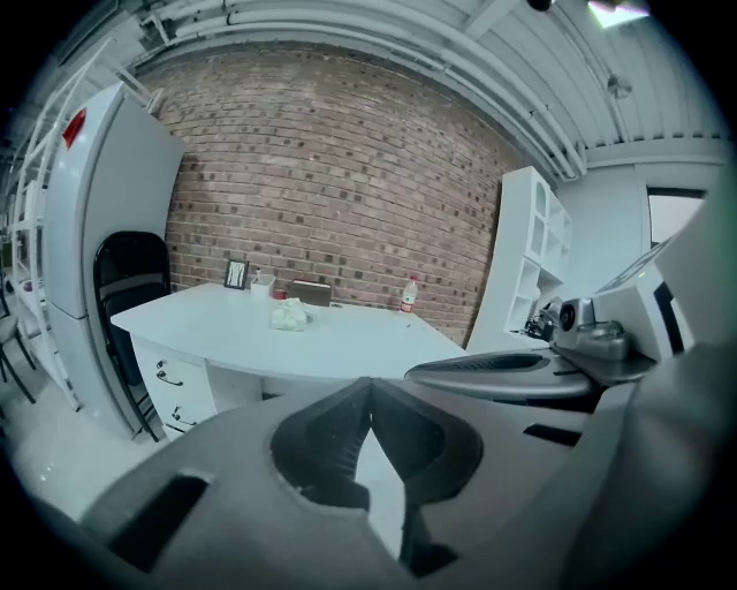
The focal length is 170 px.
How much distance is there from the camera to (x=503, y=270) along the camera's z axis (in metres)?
1.014

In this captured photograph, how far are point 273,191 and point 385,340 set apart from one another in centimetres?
89.3

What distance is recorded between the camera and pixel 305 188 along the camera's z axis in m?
0.792

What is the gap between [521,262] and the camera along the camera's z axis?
35.24 inches

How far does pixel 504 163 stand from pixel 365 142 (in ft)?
4.092

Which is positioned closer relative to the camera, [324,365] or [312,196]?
[324,365]

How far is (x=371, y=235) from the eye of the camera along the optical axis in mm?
932

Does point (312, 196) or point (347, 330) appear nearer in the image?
point (347, 330)

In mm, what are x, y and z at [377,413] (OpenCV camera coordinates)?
(5, 75, 96)

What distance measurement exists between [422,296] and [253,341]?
95.3 centimetres

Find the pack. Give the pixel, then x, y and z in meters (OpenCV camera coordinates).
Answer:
[286, 316], at (-0.250, 0.072, 0.494)

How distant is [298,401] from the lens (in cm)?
6.5

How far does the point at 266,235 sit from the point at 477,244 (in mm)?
1361

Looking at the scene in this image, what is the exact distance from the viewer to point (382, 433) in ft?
0.296

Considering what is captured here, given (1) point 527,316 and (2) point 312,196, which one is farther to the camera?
(1) point 527,316

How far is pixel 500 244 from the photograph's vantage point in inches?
41.35

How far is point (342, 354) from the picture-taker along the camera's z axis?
1.520ft

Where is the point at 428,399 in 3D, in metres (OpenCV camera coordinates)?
(0.027, 0.049, 0.069)
